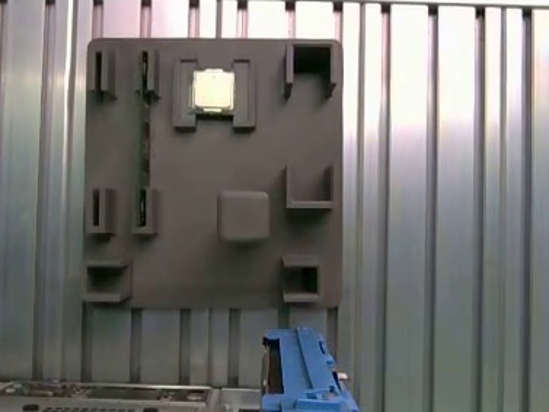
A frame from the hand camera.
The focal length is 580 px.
[request] How long would a straight line from the surface at column 108, row 191 to the surface at column 123, row 363 be, in inches? Round it. Don't use digits.
[reply] Five inches.
[request] Measure the surface at column 181, row 222 to the surface at column 529, row 51, straight line. Give it in inches. Round it. Don't use digits.
[reply] Thirteen inches.
[request] Report the depth value at the surface at column 254, row 370. Give it in inches. Round it. Don't use digits.
[reply] Eighteen inches.
